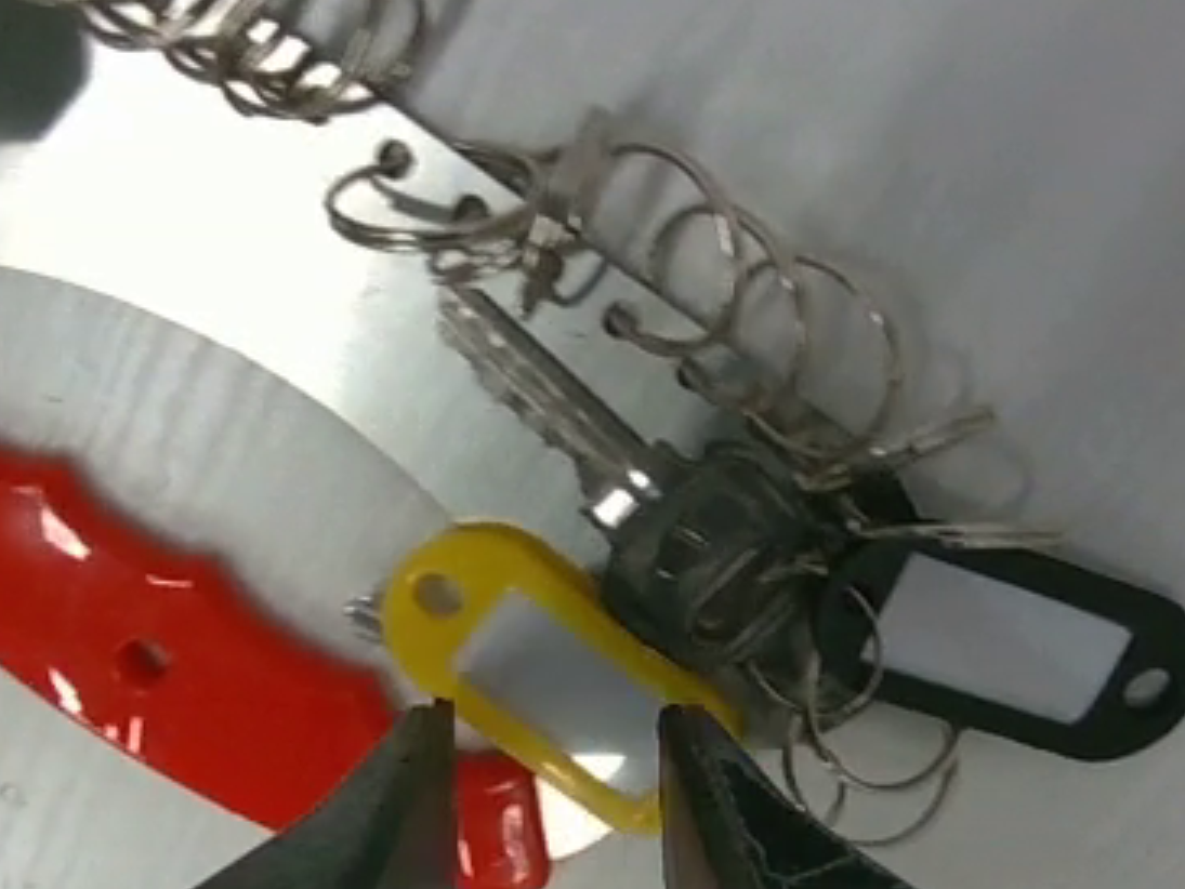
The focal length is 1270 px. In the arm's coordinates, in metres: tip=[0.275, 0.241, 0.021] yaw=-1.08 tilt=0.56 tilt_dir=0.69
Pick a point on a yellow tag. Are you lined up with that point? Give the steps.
Yellow tag: pixel (491, 621)
Going straight down, the gripper lands at: (564, 708)
Error right in the picture ≈ -0.009 m
Error up in the picture ≈ 0.011 m
Picture right, in the arm's axes = (cos(yaw), sin(yaw)) = (cos(-1.08), sin(-1.08)) = (0.471, -0.882)
Picture up, in the arm's axes = (-sin(yaw), cos(yaw)) = (0.882, 0.471)
Move = error right * picture right + error up * picture up = -0.009 * (0.471, -0.882) + 0.011 * (0.882, 0.471) = (0.005, 0.013) m
Goal = tip + move = (0.275, 0.241) + (0.005, 0.013) = (0.280, 0.254) m
Distance to move = sqrt(0.005^2 + 0.013^2) = 0.014 m
Lined up (within 0.02 m)? 0.014 < 0.02, so yes
